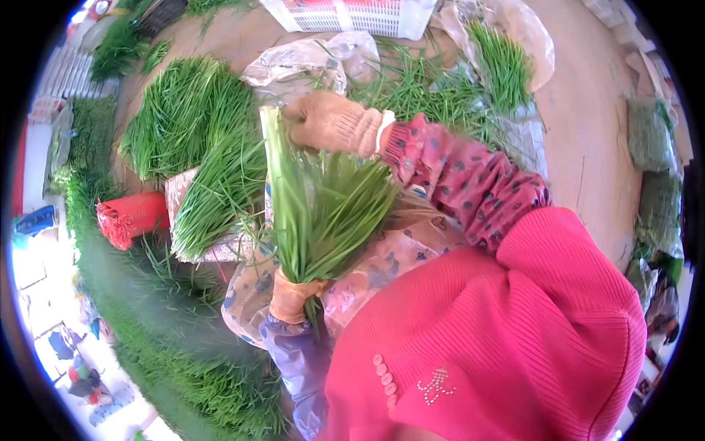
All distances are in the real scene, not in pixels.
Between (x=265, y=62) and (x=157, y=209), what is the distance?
87.8 centimetres

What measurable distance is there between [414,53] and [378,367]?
96.2cm

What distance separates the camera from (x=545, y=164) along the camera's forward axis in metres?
0.699

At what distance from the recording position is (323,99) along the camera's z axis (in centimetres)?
24.1

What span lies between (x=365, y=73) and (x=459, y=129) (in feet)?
1.375

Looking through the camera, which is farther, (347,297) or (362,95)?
(362,95)

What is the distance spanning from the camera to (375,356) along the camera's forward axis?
192 mm

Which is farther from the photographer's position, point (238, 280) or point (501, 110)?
point (501, 110)

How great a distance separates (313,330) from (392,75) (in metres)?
0.851

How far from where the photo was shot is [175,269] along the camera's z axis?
74.4cm

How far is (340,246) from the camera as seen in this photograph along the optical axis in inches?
12.57

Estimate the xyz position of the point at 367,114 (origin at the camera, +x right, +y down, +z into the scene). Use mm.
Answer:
(14, -109, 228)

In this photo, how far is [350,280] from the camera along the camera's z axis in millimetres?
316

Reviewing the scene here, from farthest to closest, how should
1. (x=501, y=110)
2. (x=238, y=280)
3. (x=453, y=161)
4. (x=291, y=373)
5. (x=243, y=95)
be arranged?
(x=243, y=95)
(x=501, y=110)
(x=238, y=280)
(x=291, y=373)
(x=453, y=161)

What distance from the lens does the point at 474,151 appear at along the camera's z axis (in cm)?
22.5

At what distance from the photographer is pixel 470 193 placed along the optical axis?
9.10 inches

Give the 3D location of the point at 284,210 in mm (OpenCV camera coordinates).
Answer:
(-87, -6, 270)

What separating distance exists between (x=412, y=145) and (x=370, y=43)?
71.3 centimetres

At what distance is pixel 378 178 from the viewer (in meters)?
0.338

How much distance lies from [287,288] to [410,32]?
35.83 inches

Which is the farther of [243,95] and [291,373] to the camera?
[243,95]

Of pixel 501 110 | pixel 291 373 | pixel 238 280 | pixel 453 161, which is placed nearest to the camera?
pixel 453 161

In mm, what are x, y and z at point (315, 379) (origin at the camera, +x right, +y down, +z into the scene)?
(-64, 265, 291)
